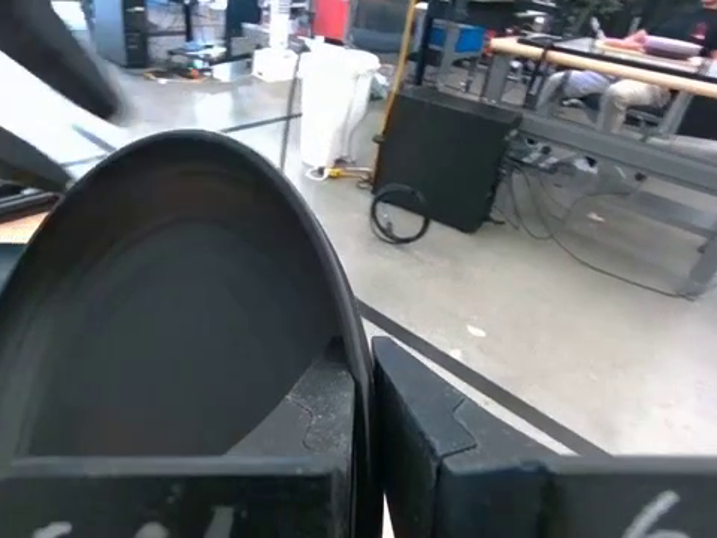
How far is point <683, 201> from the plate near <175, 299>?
~3219mm
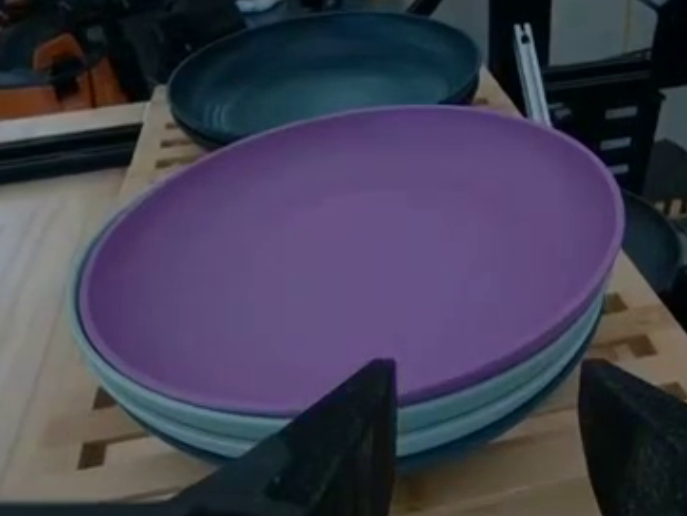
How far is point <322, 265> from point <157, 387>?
~98mm
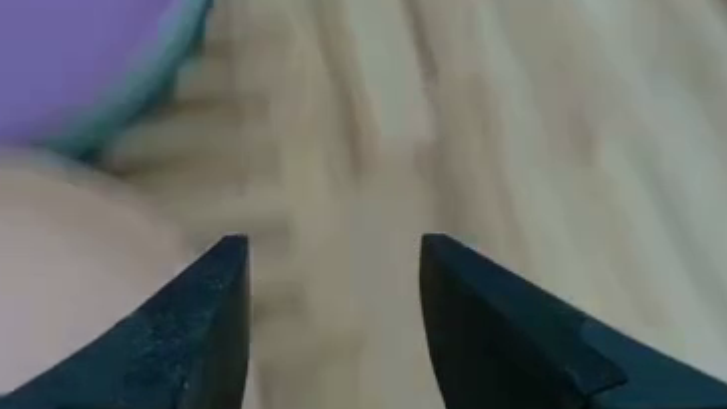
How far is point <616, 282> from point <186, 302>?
~367mm
